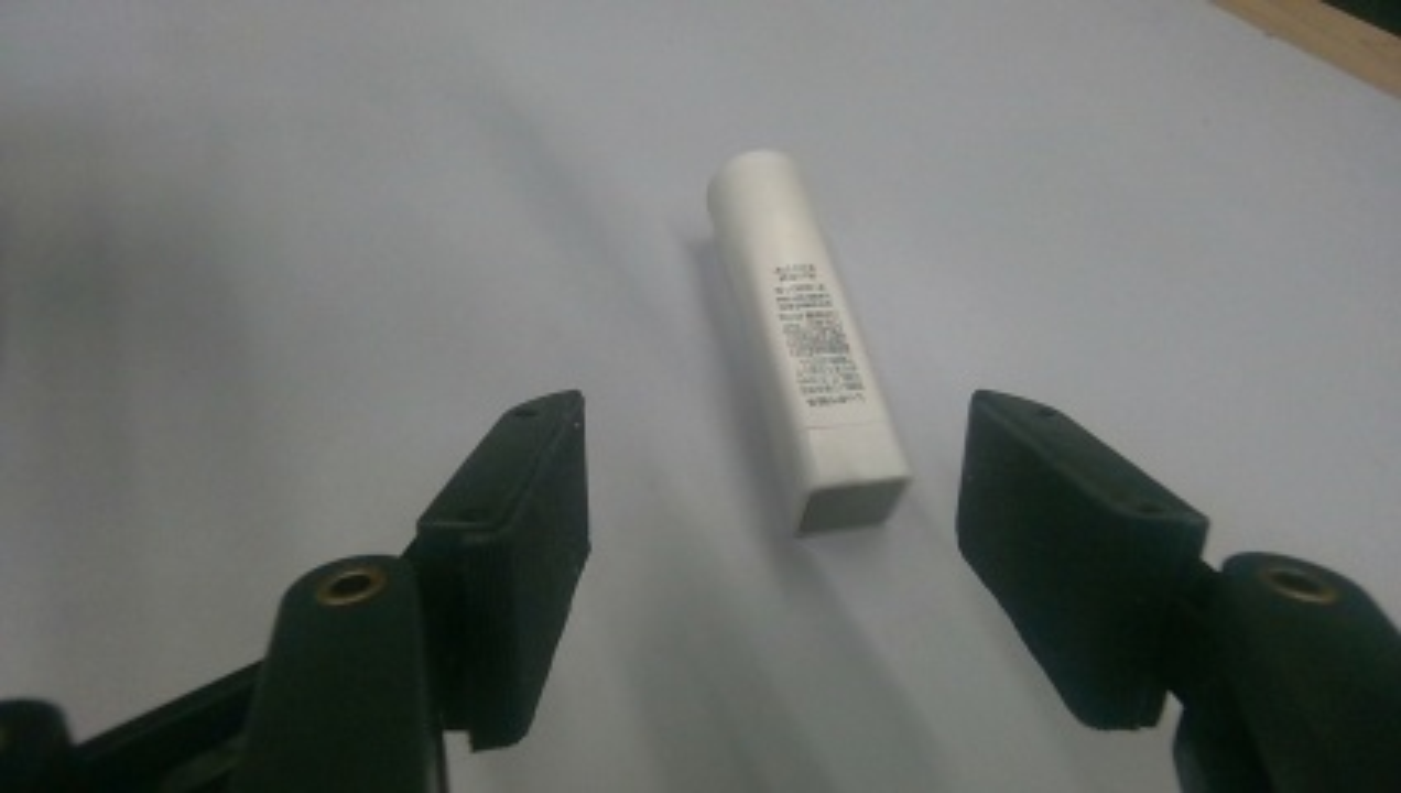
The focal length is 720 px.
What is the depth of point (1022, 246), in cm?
19.1
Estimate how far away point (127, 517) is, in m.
0.134
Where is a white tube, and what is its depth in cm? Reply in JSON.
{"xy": [811, 361], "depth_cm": 13.7}
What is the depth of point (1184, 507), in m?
0.069
